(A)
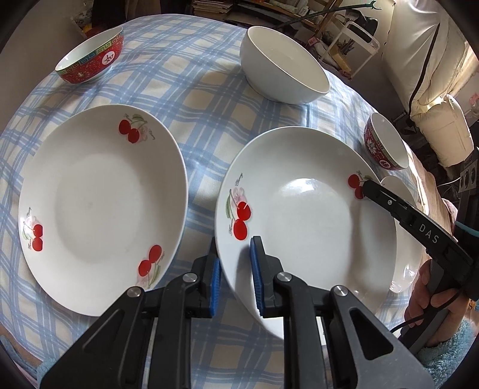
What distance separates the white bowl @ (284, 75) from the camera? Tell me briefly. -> Roughly 6.2 inches from the viewpoint.
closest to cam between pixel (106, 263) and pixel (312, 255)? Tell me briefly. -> Pixel (106, 263) is the nearer one.
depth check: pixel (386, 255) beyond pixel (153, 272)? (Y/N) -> Y
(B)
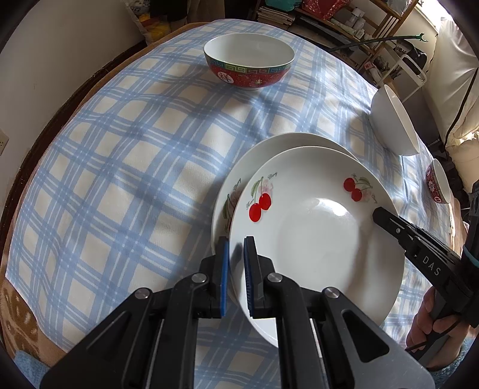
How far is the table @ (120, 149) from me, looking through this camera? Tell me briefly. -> I'd say 6.0 inches.
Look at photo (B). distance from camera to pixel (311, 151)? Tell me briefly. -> 5.9 inches or so.
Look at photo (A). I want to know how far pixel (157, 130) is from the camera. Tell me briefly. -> It's 5.4 inches away.
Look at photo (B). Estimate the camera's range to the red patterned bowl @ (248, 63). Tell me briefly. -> The camera is 8.1 inches from the red patterned bowl @ (248, 63).
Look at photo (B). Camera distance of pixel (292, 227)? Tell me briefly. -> Depth: 5.9 inches.
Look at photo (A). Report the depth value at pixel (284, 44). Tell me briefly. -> That's 8.1 inches.
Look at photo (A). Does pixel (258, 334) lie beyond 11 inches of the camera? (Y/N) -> N
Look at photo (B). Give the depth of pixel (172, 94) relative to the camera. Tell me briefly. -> About 7.3 inches.
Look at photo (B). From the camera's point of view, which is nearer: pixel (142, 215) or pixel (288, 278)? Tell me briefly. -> Pixel (288, 278).
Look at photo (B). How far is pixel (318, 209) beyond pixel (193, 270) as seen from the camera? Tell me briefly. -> It's 0.9 inches farther away.
